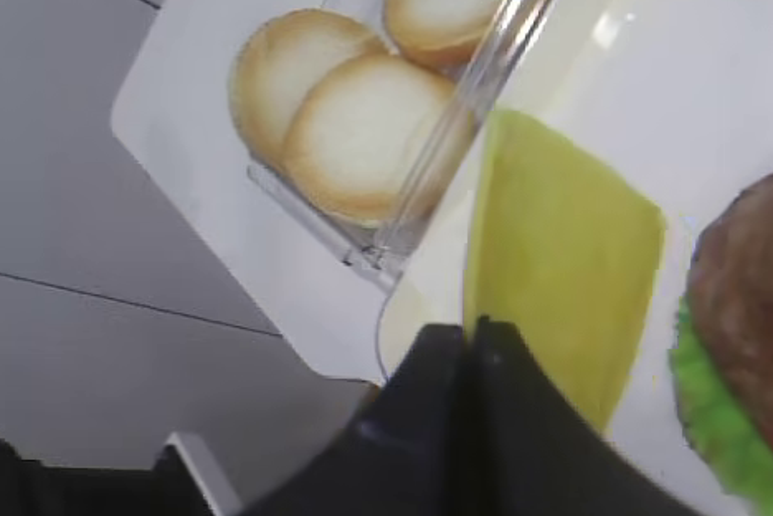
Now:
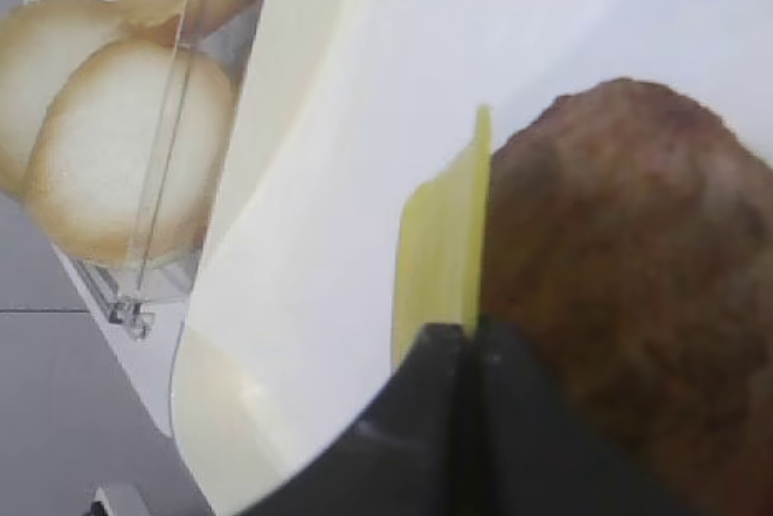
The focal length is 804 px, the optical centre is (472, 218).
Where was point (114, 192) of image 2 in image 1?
[366, 165]
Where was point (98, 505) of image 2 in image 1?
[171, 447]
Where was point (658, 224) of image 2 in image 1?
out of view
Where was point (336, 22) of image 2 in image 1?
[567, 73]
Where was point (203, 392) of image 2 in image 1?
[402, 332]
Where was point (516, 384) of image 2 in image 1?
on the gripper
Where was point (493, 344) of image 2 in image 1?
on the gripper
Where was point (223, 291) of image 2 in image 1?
[436, 256]
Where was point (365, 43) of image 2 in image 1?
[594, 93]
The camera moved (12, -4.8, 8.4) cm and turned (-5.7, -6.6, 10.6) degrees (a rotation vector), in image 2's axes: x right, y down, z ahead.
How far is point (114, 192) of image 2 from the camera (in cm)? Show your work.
In image 1: (366, 165)
Lens distortion: small
Without the rotation = (366, 165) rotated by (5.7, 6.6, -10.6) degrees = (443, 97)
Parallax in x = 443 - 114 = 329 px
Pixels from centre = 443 - 472 = -29 px
Depth = (focal length * move right - pixels from centre * move ahead) / parallax = (804 * 12 - (-29) * 8.4) / 329 = (9648 - (-243.6)) / 329 = 9891.6 / 329 = 30.1 cm
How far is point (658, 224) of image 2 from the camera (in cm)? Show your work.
In image 1: out of view, so can't triangulate
Depth by eye ≈ 13.5 cm
